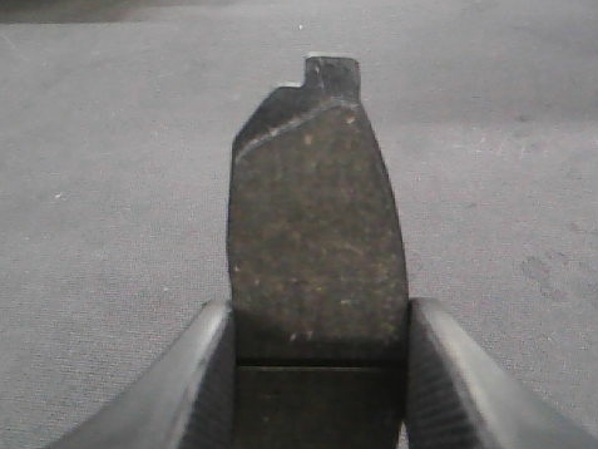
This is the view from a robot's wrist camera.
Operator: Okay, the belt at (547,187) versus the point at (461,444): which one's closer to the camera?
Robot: point at (461,444)
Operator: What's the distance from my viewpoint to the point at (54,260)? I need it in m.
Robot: 0.514
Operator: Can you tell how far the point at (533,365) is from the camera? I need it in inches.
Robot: 15.2
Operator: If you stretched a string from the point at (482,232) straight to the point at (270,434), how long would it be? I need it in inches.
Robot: 15.1
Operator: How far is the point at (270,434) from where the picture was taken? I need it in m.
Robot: 0.131
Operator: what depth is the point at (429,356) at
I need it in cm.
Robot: 10.3
